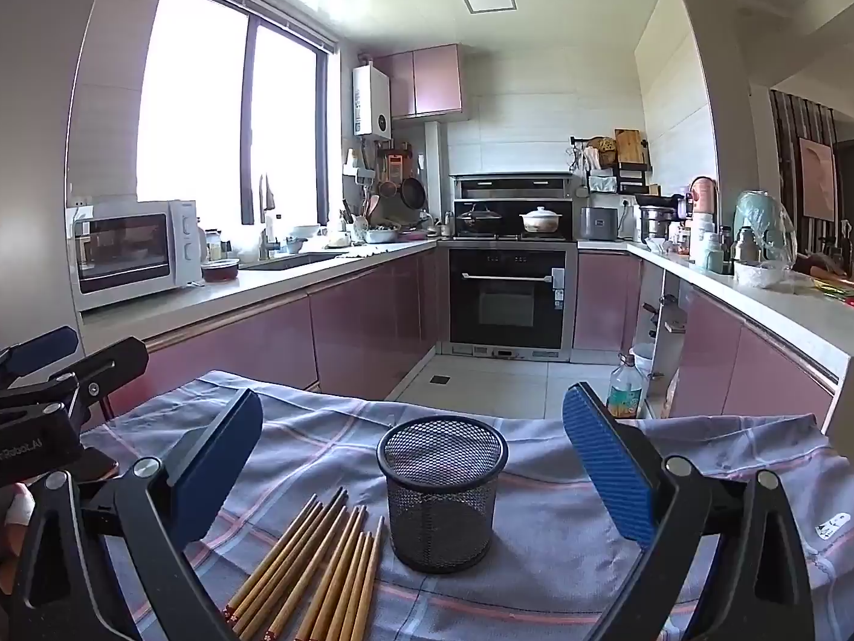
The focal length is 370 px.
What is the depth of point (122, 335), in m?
0.554
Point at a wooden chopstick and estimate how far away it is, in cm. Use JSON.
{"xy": [275, 549], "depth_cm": 22.4}
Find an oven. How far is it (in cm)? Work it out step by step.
Position in the image: (511, 290)
Edges: (449, 295), (575, 303)
Span in pixels = sqrt((575 - 449)^2 + (303 - 295)^2) = 126 px
True span: about 81.0 cm
Depth = focal length * true span / span in pixels = 370 * 81.0 / 126 = 237.9 cm
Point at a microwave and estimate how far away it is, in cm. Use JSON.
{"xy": [128, 249], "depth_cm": 72.1}
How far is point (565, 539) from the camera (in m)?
0.227
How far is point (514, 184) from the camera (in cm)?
257.8
